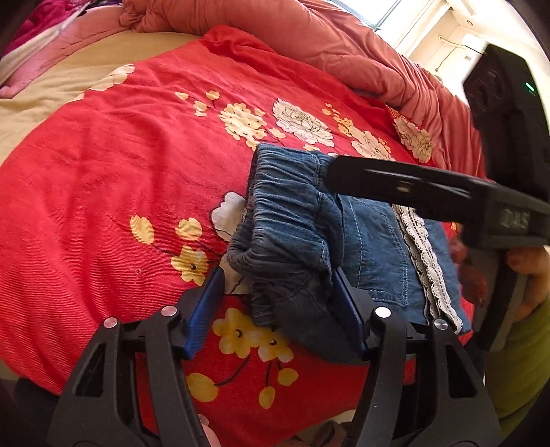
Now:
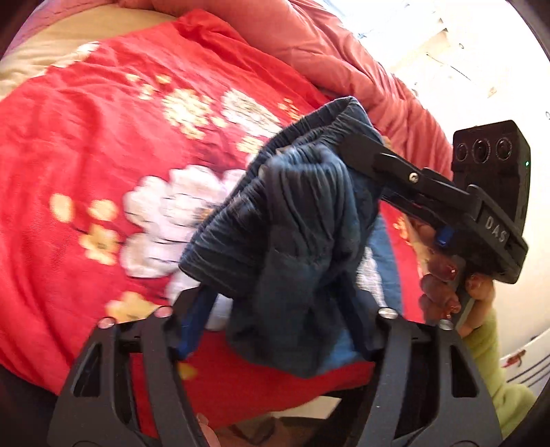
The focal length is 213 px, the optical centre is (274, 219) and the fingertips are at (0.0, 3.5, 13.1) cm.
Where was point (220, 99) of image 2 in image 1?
[271, 110]
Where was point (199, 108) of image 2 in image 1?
[253, 121]
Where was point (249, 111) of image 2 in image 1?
[299, 120]
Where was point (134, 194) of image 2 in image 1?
[220, 211]
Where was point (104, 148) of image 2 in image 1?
[176, 166]
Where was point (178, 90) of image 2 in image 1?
[230, 105]
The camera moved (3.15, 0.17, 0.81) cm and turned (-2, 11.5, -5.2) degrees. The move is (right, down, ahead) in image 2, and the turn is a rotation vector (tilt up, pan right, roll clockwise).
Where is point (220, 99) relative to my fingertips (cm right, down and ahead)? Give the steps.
Same point in image 1: (271, 110)
Lens distortion: too large to triangulate
Estimated depth ≈ 26.0 cm
Right of the camera ≈ -7.7 cm
Down from the camera ≈ -17.1 cm
From the fingertips = (right, down, depth) - fingertips = (-7.7, -17.1, 26.0) - (0.0, 3.5, 13.1) = (-7.7, -20.6, 12.9) cm
Would closing now pinch that exact spot? no
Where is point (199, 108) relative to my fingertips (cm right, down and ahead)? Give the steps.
Same point in image 1: (253, 121)
Lens distortion: too large to triangulate
Estimated depth ≈ 22.2 cm
Right of the camera ≈ -9.2 cm
Down from the camera ≈ -13.6 cm
From the fingertips = (right, down, depth) - fingertips = (-9.2, -13.6, 22.2) - (0.0, 3.5, 13.1) = (-9.2, -17.1, 9.1) cm
Would closing now pinch that exact spot? no
